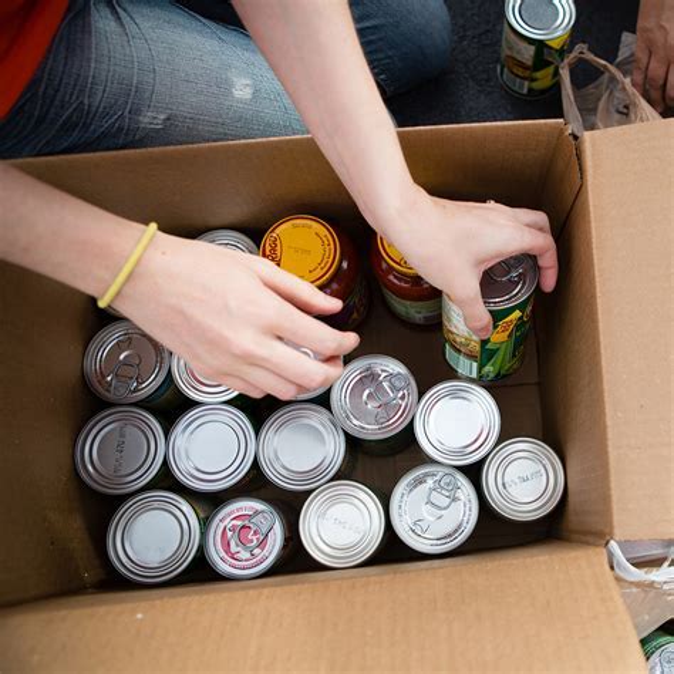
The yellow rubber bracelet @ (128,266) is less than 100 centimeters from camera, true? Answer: Yes.
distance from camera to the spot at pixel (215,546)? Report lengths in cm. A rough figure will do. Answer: Somewhere near 87 centimeters.
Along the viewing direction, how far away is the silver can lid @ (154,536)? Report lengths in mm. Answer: Somewhere near 881 millimeters.
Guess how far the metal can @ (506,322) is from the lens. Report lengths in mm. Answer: That's 839 millimeters.
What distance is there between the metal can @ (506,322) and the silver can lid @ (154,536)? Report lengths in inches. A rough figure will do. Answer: Approximately 12 inches.
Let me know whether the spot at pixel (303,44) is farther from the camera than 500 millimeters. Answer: Yes.
